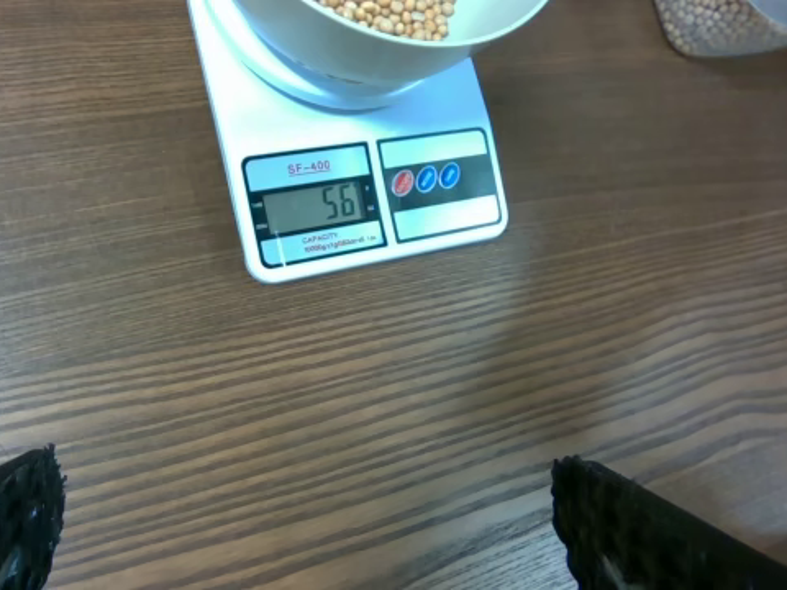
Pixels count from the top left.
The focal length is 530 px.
Check whether the white scale at <364, 187> lies right of the TCP. -> yep
By how much should the gripper move forward to bring its tips level with the white scale at <364, 187>? (in mm) -> 201 mm
Would you say the bowl at <332, 46> is less than 94 mm from the gripper's fingertips? -> nope
